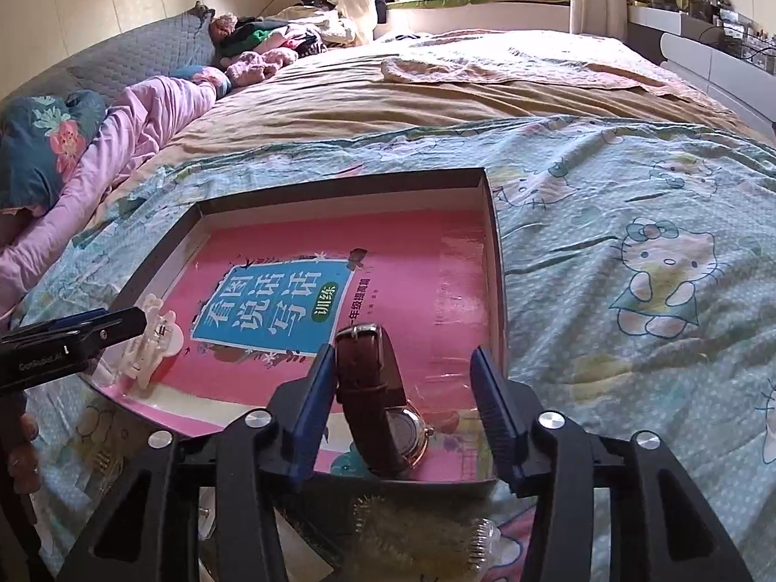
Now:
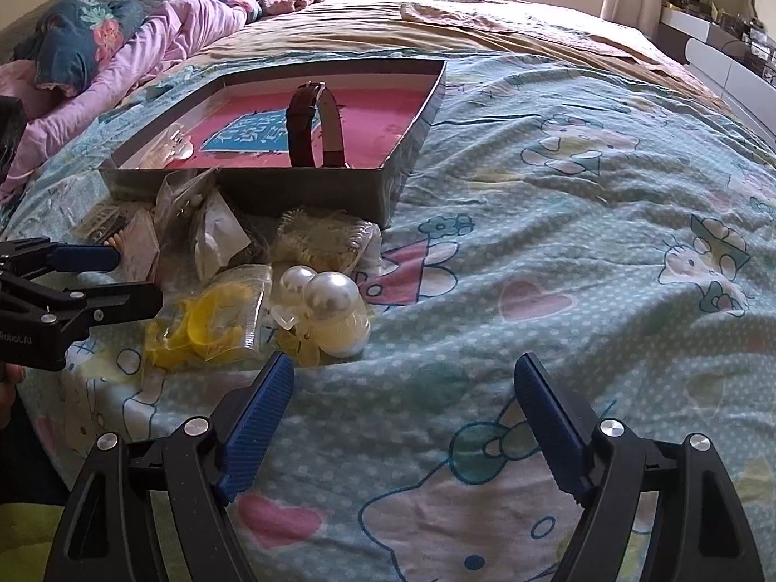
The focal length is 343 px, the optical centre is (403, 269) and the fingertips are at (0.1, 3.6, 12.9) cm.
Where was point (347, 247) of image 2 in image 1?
[468, 562]
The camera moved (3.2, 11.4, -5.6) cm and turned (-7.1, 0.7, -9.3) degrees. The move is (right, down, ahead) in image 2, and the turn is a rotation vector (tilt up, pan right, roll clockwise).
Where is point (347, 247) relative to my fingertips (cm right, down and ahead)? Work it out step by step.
Match in image 1: (468, 562)
Lens distortion: too large to triangulate
Depth ≈ 16.4 cm
Right of the camera = (x - centre x) × depth / focal length = (347 - 403) × 16.4 / 343 = -2.7 cm
Down from the camera = (y - centre y) × depth / focal length = (247 - 269) × 16.4 / 343 = -1.1 cm
Offset = (right, down, depth) - fingertips = (-2.7, -1.1, 16.4) - (0.1, 3.6, 12.9) = (-2.8, -4.7, 3.5) cm
If I closed now, would that point be between the fingertips? no
